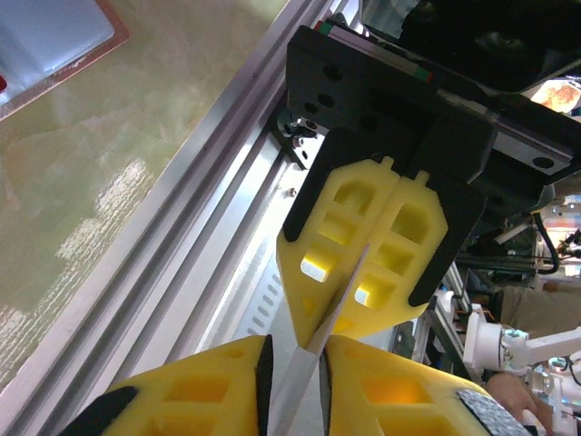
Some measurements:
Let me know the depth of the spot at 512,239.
Looks like 353.5 cm.
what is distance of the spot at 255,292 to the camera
It's about 32.4 cm away.
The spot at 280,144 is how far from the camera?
It's roughly 35.1 cm from the lens.
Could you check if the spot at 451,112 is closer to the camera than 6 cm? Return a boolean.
False
